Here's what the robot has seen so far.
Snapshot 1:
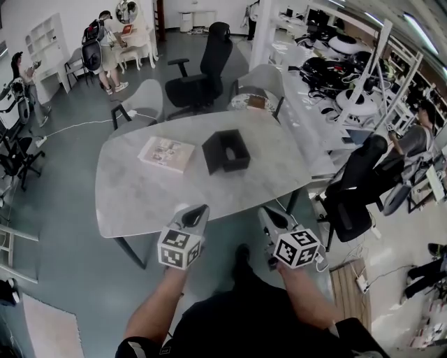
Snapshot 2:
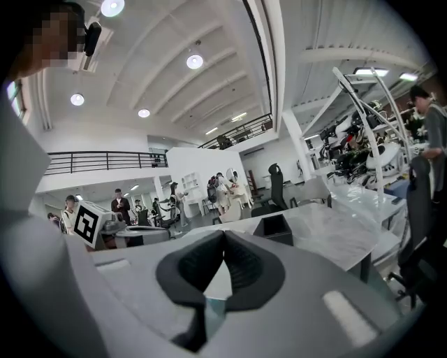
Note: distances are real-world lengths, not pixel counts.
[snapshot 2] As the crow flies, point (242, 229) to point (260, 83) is 21 ft.
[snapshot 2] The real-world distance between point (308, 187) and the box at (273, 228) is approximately 4 ft.
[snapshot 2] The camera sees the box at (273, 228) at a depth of 2 ft.
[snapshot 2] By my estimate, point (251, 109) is 24 ft from the camera.
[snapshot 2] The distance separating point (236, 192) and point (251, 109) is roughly 24 ft.
